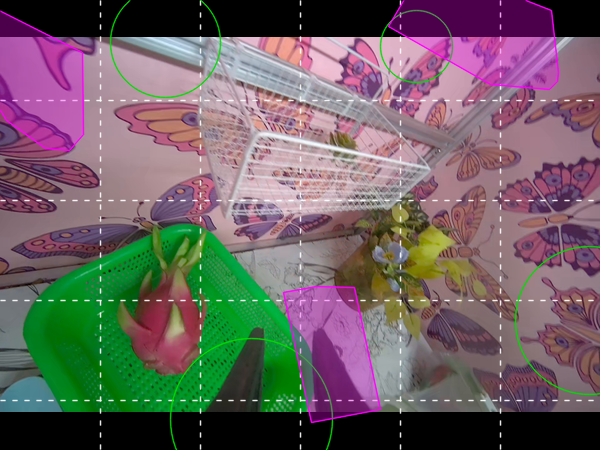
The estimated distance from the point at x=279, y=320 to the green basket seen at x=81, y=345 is 11.9 inches.
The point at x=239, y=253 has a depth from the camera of 21.5 inches.
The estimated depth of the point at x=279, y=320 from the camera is 15.4 inches.
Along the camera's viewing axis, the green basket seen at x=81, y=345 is 12.3 inches out.
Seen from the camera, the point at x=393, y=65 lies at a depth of 14.6 inches.
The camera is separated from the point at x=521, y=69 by 19.0 inches.
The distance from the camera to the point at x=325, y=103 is 12.5 inches.
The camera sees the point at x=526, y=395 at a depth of 20.5 inches.
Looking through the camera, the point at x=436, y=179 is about 25.8 inches away.
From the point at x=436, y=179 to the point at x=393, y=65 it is 16.5 inches.
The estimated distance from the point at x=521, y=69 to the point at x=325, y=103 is 20.8 inches.
